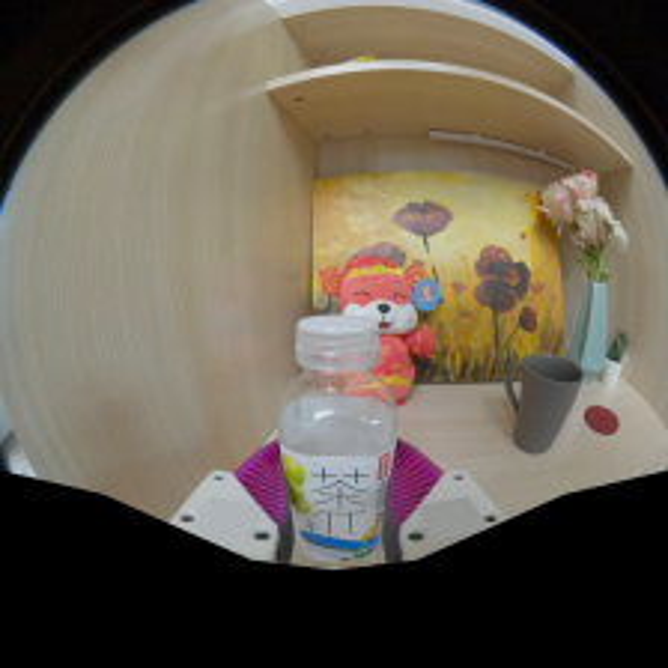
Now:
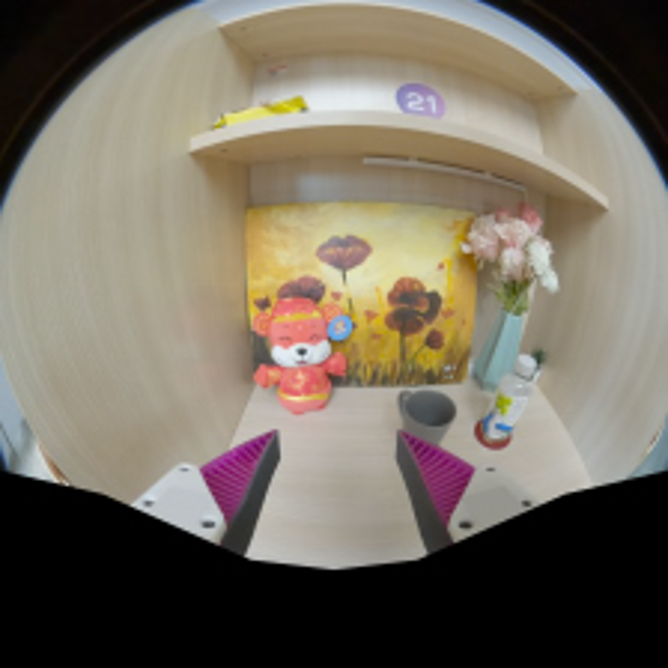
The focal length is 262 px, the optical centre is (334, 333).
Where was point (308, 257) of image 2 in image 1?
[384, 224]
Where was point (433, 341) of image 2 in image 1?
[527, 321]
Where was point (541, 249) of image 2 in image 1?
[604, 208]
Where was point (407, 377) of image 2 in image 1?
[502, 367]
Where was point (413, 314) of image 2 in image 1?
[503, 287]
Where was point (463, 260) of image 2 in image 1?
[542, 230]
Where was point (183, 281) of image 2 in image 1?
[245, 189]
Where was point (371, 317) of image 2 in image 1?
[459, 290]
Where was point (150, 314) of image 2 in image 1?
[198, 186]
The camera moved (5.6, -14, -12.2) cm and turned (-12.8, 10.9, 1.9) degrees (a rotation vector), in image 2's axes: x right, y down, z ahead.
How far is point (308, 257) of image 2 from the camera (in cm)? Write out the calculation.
Match in image 1: (384, 224)
Lens distortion: too large to triangulate
Depth ≈ 51.3 cm
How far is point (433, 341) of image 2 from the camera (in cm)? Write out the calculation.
Match in image 1: (527, 321)
Lens distortion: too large to triangulate
Depth ≈ 54.3 cm
